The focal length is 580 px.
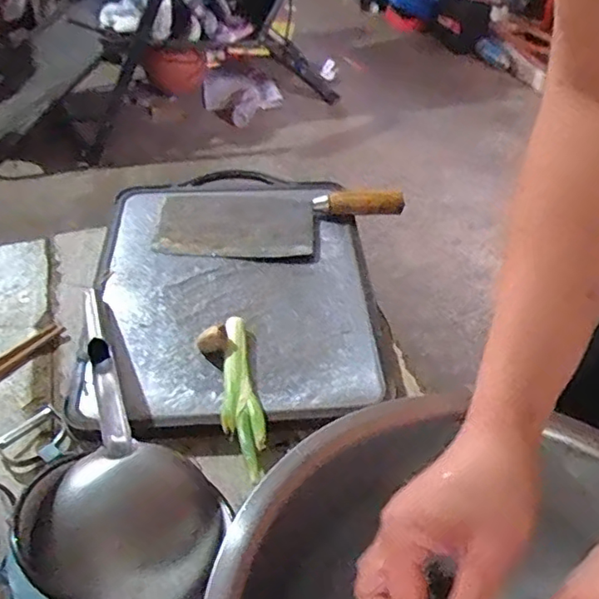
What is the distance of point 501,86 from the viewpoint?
2147 millimetres

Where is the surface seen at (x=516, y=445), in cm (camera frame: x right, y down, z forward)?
(11.7, 7.8, 30.9)

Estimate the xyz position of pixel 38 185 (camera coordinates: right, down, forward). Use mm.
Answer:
(-743, -326, 1638)

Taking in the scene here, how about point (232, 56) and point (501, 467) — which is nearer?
point (501, 467)

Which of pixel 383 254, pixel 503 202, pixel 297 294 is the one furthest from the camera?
pixel 503 202

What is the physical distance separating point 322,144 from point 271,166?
0.198 meters

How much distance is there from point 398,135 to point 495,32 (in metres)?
0.794

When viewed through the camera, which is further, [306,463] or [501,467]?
[306,463]

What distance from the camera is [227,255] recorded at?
66.2 centimetres

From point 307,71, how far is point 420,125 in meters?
0.478

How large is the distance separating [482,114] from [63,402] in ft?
6.224

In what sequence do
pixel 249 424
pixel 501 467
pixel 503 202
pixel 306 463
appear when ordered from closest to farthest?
pixel 501 467 → pixel 306 463 → pixel 249 424 → pixel 503 202

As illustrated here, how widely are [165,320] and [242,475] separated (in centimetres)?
18.7

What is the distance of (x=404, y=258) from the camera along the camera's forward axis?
144.2 centimetres

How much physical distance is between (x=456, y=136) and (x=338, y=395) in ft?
5.334

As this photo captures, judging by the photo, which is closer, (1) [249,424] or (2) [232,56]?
(1) [249,424]

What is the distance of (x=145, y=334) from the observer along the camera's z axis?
1.900ft

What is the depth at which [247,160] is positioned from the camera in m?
1.840

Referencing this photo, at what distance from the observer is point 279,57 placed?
2149 mm

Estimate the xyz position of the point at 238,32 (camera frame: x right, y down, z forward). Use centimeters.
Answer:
(-19.4, -85.0, 182.7)

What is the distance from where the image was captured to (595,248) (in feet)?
1.064

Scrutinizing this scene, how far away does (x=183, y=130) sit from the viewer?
2.162 meters

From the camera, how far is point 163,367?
1.800 ft
